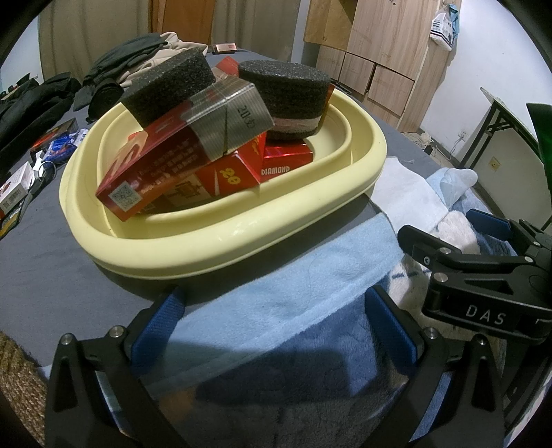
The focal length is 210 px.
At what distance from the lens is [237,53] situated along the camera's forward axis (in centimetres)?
41.2

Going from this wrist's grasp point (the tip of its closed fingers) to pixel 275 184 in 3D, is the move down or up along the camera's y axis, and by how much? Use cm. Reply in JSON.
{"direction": "up", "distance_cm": 5.6}

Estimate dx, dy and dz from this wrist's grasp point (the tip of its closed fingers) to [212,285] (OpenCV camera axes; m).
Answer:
(-0.032, -0.003, -0.023)

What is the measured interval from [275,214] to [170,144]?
0.053m

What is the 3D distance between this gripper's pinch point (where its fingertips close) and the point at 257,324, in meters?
0.038

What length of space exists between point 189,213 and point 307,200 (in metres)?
0.056

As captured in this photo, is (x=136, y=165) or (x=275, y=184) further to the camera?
(x=275, y=184)

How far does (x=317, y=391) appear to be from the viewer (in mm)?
77

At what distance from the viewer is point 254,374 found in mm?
82

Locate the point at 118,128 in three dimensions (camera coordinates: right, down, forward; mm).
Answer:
(-161, -103, 161)

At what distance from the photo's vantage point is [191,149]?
0.264ft

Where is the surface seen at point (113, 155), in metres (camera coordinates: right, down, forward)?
(-0.152, -0.068, 0.152)

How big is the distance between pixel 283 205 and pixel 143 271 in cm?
6.5

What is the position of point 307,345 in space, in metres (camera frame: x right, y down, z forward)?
(0.017, 0.058, 0.091)

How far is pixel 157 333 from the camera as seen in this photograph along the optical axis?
0.241ft

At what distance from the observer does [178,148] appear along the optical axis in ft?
0.256

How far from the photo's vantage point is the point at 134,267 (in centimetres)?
7.4

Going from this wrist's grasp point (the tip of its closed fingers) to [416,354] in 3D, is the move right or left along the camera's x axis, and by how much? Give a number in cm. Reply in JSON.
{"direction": "right", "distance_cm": 5.0}

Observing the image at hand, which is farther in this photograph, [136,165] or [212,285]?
[212,285]

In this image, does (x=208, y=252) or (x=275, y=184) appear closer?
(x=208, y=252)

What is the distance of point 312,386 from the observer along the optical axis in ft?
0.259

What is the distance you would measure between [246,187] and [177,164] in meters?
0.036

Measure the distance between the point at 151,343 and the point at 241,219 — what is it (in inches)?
2.54

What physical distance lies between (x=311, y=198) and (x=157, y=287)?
0.313ft

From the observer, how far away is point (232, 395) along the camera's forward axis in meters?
0.074
